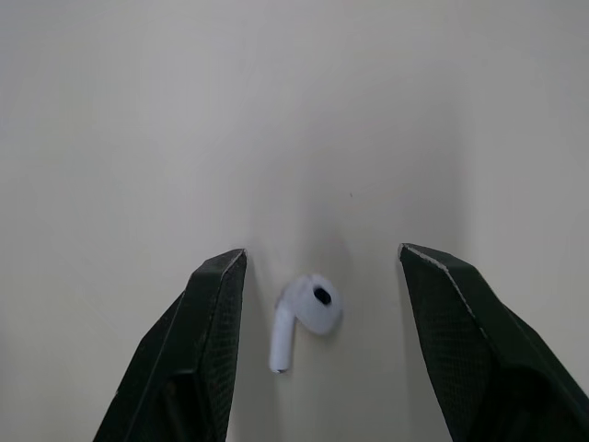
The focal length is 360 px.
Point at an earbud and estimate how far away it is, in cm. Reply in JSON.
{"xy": [309, 299], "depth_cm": 10.3}
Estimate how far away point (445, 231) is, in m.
0.106
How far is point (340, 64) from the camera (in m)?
0.105
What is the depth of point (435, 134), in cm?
10.6
